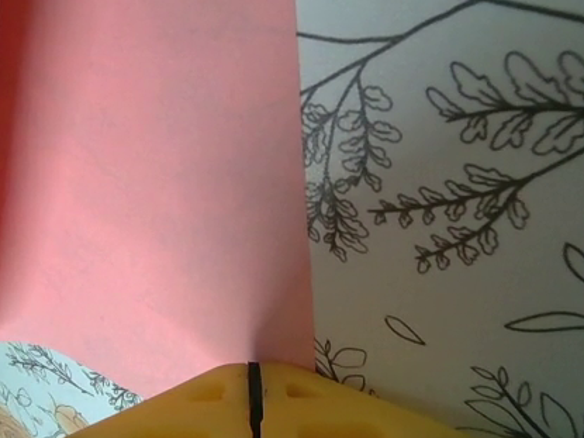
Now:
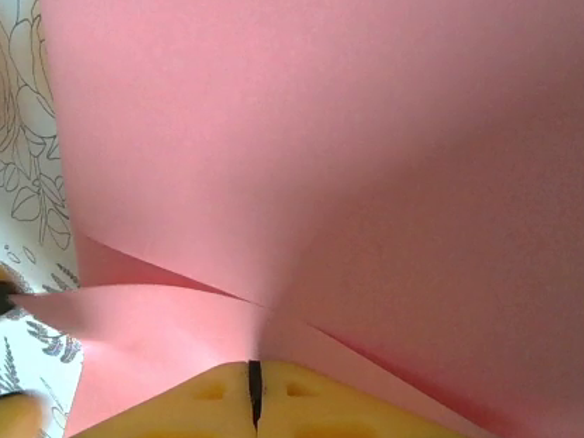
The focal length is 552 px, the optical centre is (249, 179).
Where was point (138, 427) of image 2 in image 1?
on the gripper
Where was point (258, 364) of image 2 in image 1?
on the gripper
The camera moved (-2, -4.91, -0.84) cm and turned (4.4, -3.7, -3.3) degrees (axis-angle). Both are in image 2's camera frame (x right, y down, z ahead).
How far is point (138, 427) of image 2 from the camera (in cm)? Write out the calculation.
In image 1: it moves with the camera, so can't triangulate
Estimated depth ≈ 7.0 cm
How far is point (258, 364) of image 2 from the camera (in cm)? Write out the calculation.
In image 1: it moves with the camera, so can't triangulate
Estimated depth ≈ 8.8 cm
